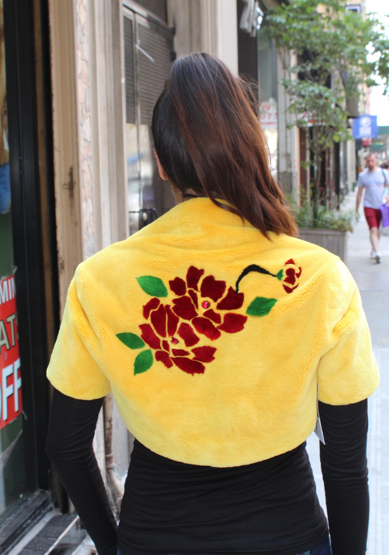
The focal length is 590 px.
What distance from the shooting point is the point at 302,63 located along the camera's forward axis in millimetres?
9273

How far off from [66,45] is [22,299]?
1.15 m

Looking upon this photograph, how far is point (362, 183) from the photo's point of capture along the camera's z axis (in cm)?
1102

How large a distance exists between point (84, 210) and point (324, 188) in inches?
407

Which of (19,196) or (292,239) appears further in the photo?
(19,196)

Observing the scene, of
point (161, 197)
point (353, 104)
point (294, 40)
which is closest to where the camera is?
point (161, 197)

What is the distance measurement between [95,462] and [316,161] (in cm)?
852

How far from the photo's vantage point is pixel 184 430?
1.13 metres

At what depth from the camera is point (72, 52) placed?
261 centimetres

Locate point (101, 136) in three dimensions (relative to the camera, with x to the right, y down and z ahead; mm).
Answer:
(-465, -703, 2949)

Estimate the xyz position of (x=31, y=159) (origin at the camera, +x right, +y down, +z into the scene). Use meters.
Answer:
(-0.72, -0.52, 2.62)

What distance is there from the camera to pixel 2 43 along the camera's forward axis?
2.54 metres

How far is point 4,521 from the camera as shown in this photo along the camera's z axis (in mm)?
2680

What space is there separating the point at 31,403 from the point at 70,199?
983mm

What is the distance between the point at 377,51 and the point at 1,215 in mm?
7363

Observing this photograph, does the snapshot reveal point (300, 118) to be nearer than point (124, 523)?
No

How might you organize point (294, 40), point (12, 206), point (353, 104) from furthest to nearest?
1. point (353, 104)
2. point (294, 40)
3. point (12, 206)

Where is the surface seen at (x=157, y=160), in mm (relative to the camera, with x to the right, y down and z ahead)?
(-76, -240, 1210)

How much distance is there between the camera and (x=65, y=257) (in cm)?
271

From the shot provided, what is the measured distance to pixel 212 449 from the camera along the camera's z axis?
1.12 metres

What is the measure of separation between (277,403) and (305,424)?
0.10 m

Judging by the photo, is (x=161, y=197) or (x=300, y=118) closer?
(x=161, y=197)

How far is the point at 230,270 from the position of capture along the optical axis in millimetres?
1102
